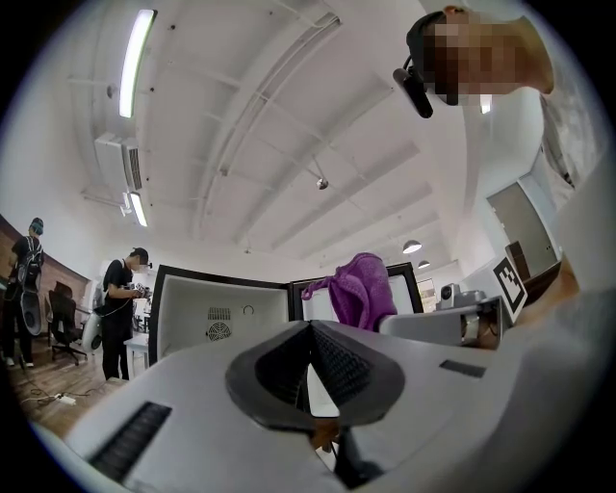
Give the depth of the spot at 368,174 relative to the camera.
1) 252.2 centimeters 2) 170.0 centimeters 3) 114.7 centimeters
1)
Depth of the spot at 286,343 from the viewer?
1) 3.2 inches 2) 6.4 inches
1)
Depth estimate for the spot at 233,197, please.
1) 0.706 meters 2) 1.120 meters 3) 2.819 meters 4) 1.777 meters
3)
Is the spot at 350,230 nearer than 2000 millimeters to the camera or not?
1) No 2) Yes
1)
